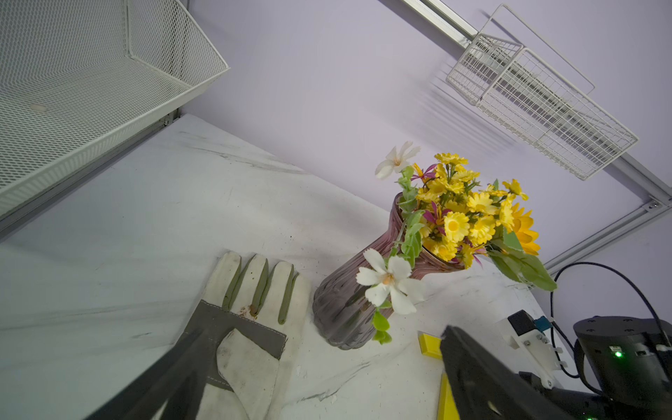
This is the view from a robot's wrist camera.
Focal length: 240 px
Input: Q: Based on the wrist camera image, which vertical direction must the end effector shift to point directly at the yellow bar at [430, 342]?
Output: down
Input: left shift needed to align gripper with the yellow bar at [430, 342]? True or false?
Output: false
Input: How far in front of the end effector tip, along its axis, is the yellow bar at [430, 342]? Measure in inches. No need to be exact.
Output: 8 inches
